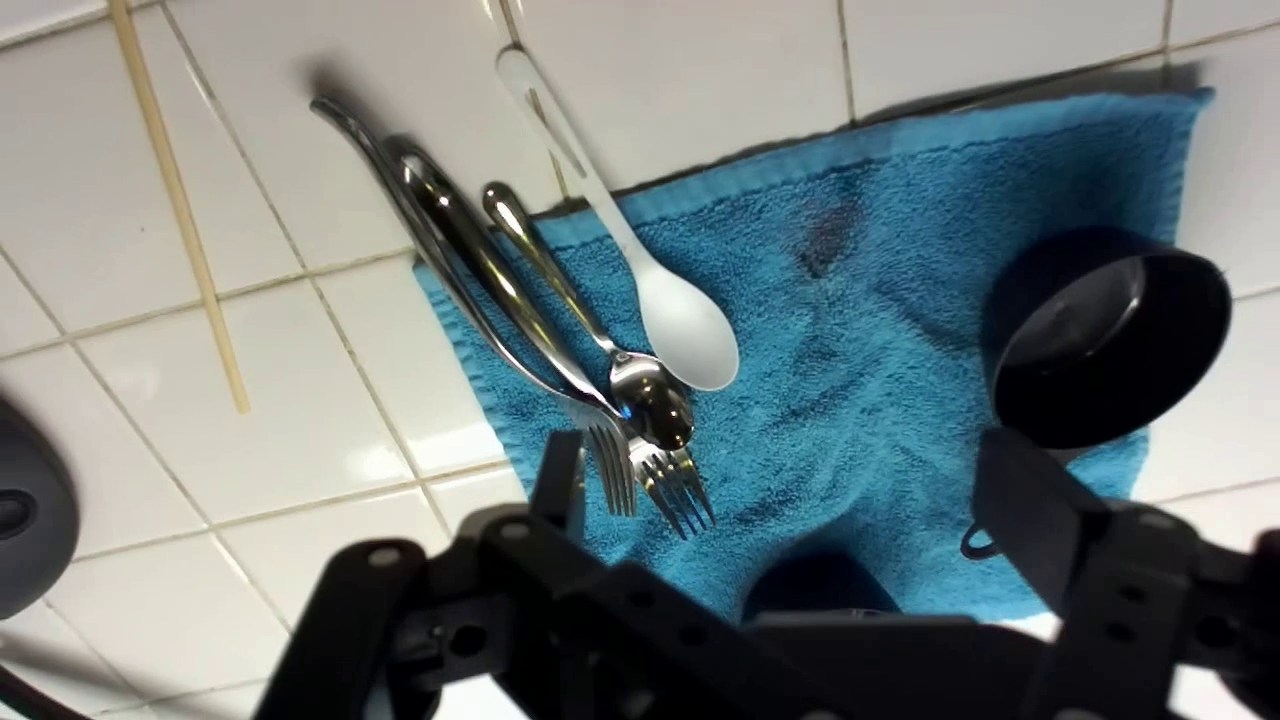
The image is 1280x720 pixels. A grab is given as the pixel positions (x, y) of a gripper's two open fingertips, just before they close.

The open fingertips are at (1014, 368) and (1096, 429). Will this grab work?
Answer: No

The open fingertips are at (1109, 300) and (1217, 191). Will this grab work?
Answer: Yes

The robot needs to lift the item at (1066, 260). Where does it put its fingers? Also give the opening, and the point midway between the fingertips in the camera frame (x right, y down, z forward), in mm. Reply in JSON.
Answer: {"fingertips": [[1129, 287], [1207, 222]], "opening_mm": 34, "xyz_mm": [204, -42, 285]}

